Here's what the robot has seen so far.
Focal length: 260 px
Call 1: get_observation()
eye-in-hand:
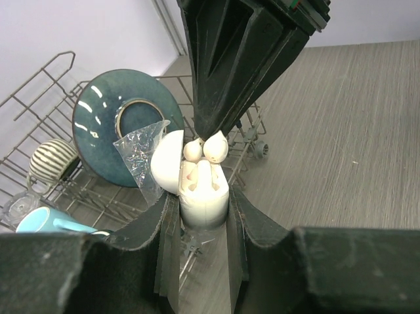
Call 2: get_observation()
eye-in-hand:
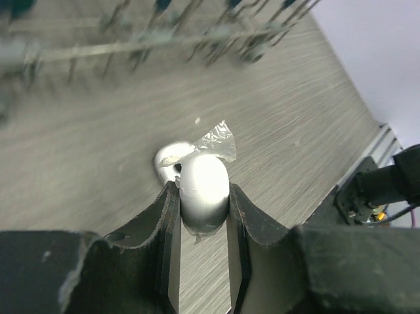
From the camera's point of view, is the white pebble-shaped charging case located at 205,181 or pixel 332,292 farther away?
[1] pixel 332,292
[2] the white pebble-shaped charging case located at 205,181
2
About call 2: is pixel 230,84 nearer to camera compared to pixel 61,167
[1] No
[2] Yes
1
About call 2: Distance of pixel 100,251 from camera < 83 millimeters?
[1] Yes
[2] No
1
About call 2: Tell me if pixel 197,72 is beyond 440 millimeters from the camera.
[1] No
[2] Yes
1
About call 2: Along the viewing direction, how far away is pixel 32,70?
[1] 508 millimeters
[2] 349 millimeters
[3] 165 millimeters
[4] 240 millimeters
3
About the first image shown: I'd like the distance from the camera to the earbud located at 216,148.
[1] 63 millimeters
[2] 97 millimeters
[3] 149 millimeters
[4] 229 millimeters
3
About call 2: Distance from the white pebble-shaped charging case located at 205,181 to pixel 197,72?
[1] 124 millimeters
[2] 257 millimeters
2
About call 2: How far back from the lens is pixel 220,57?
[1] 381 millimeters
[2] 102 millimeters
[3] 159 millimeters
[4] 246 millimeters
1
